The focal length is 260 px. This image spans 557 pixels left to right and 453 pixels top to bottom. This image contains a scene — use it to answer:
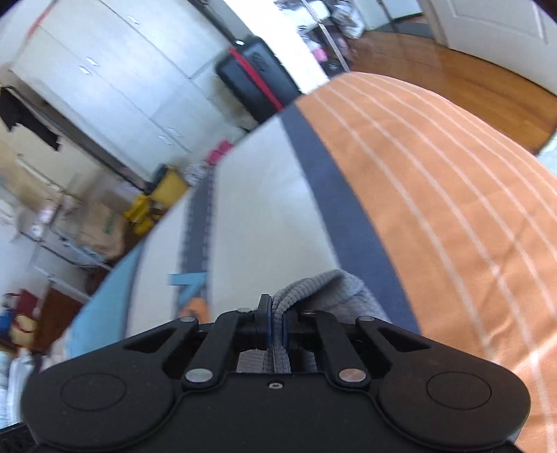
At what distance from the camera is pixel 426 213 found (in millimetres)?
185

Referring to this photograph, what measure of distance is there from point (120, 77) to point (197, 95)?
0.53m

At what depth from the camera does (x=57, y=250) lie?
159.1 centimetres

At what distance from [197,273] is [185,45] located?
5.224 feet

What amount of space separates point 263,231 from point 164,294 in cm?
18.5

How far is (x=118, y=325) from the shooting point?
1.341ft

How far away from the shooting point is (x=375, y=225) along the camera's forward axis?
20.5cm

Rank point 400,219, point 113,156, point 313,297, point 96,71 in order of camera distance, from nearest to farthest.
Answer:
point 313,297 → point 400,219 → point 96,71 → point 113,156

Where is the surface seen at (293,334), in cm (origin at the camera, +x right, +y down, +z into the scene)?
(0.7, 3.3, 8.9)

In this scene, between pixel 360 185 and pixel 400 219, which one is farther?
pixel 360 185

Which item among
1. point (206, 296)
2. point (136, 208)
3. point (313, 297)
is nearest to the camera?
point (313, 297)

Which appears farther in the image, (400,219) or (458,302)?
(400,219)

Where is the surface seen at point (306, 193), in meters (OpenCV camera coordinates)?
(0.034, -0.051, 0.272)

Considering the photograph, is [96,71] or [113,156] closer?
[96,71]

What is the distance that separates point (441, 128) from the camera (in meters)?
0.23

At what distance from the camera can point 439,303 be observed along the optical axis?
0.480 ft

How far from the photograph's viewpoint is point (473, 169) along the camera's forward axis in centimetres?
18.3

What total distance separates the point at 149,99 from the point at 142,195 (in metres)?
0.68

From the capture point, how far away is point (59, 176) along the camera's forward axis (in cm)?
140.8

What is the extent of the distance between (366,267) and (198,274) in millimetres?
210

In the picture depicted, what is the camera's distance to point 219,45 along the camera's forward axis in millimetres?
1276

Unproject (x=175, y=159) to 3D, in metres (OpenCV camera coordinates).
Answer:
(-0.675, -0.554, 1.615)

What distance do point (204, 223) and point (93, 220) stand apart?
1.47 metres
